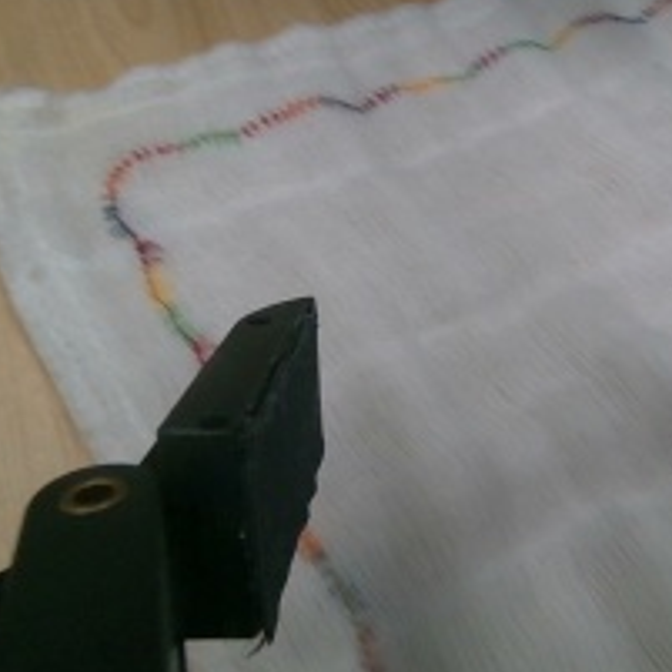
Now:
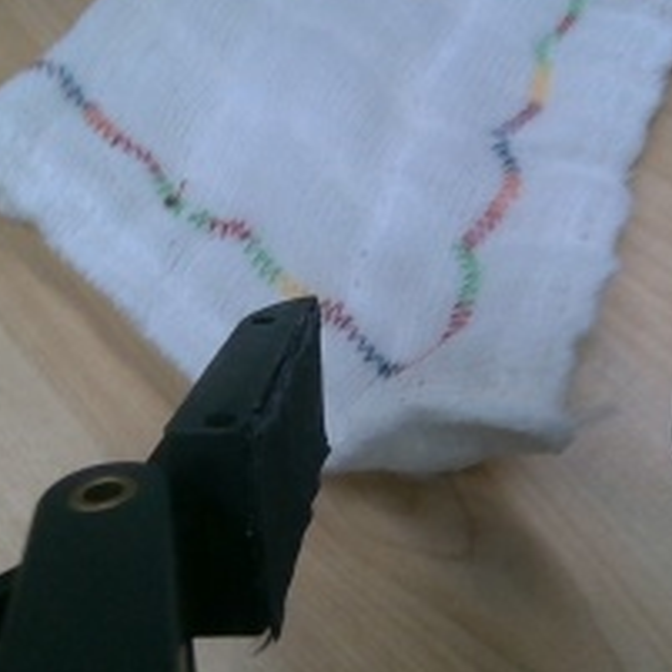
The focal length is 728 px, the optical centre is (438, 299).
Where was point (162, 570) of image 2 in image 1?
on the gripper
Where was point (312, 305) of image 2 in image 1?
on the gripper
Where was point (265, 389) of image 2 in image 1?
on the gripper
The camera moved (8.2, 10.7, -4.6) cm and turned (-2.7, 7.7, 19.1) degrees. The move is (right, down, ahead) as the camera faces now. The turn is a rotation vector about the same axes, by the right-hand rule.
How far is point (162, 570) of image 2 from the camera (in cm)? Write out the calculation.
Same point in image 1: it moves with the camera, so can't triangulate
Estimated depth ≈ 5.5 cm
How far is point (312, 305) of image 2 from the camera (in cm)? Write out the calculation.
Same point in image 1: it moves with the camera, so can't triangulate
Estimated depth ≈ 9.8 cm
